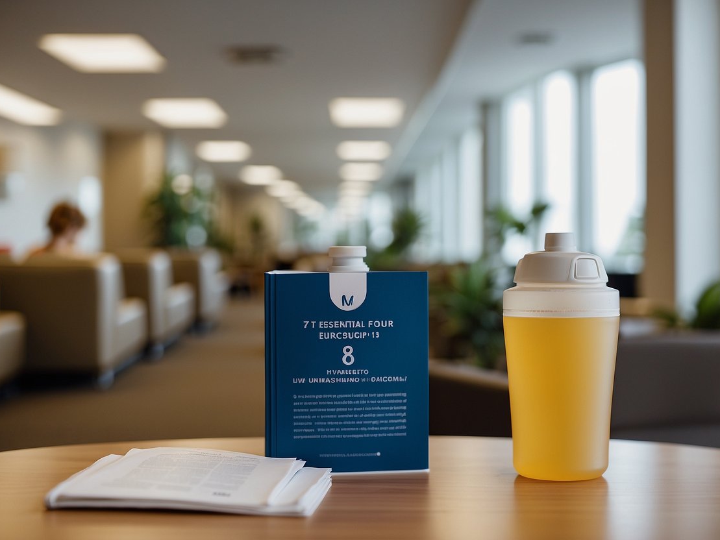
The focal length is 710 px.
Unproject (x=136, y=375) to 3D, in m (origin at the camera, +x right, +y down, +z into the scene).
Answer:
(-1.67, 0.79, 5.26)

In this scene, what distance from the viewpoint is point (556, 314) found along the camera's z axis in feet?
2.25

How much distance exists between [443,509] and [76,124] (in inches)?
452

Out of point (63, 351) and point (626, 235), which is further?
point (626, 235)

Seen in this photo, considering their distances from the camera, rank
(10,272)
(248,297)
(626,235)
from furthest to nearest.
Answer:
1. (248,297)
2. (626,235)
3. (10,272)

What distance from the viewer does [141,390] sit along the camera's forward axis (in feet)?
15.3

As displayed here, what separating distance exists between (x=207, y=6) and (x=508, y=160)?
6.30m

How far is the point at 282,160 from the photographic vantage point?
15.7 metres

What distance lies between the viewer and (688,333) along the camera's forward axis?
1.84 m

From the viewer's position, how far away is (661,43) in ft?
17.4

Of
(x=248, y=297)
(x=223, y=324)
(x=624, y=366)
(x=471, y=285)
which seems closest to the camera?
(x=624, y=366)

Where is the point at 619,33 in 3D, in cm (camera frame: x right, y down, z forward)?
(263, -240, 717)

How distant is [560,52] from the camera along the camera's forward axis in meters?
7.99

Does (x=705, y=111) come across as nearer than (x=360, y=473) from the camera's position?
No

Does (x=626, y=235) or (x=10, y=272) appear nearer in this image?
(x=10, y=272)

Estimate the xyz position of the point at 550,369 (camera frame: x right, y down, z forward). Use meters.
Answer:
(0.19, 0.10, 0.69)

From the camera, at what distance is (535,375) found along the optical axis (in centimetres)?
70

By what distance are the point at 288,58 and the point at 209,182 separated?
11855 millimetres

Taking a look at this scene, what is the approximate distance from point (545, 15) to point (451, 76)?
2.56 meters

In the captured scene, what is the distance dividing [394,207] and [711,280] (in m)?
16.7

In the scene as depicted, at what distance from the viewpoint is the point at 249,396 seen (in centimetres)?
453

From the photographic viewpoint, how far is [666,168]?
525 cm

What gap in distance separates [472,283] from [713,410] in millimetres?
2170
